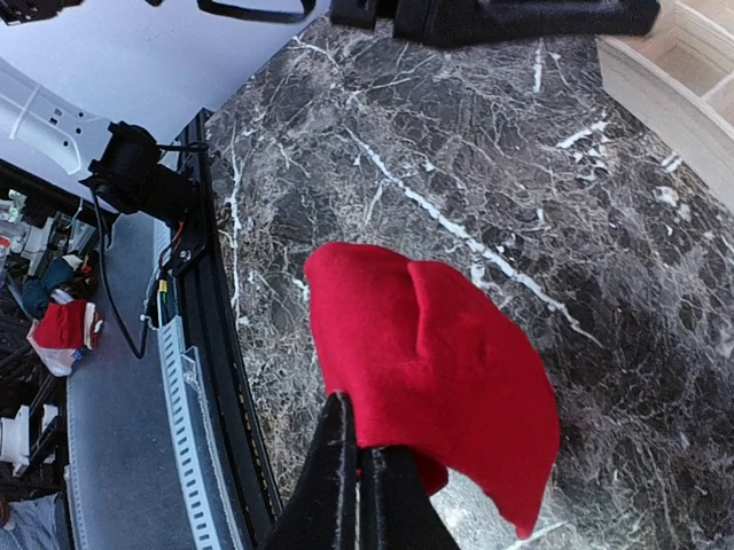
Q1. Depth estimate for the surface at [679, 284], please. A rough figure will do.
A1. 16 cm

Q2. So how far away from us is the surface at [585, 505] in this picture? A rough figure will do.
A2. 16 cm

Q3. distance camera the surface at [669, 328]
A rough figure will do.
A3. 16 cm

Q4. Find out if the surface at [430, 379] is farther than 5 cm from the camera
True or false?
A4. True

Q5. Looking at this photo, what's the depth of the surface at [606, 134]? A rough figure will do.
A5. 21 cm

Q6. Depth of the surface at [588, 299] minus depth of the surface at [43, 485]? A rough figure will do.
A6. -44 cm

